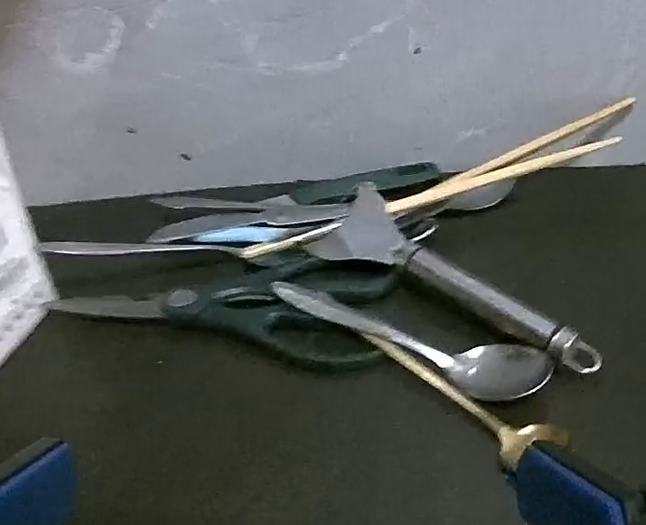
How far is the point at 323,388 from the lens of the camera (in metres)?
0.308

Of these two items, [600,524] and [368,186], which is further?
[368,186]

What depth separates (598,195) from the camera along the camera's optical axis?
41.1 centimetres

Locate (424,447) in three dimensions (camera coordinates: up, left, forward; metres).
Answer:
(-0.075, -0.042, 0.274)

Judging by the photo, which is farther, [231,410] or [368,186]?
[368,186]

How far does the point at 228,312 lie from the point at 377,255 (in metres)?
0.081

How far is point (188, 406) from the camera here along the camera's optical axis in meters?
0.306

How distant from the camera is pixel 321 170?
0.456 m

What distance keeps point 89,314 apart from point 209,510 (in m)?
0.148

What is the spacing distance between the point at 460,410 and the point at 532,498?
17.4 cm

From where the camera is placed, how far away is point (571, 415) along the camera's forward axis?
27.7 centimetres

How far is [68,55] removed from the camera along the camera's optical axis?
412 mm

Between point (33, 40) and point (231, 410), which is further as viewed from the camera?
point (33, 40)

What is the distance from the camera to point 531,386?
27.8 centimetres

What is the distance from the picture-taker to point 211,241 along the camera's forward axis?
39.8 cm

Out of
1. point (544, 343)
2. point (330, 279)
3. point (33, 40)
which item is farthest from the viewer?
point (33, 40)

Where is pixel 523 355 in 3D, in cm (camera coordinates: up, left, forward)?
(-4.0, -8.9, 29.5)

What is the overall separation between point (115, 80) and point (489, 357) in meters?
0.289

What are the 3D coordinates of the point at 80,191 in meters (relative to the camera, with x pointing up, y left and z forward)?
(0.051, 0.172, 0.471)

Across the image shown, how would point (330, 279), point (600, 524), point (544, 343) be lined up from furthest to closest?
point (330, 279) → point (544, 343) → point (600, 524)

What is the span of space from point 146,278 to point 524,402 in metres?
0.220

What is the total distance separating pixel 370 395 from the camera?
0.301 metres

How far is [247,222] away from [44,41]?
181mm
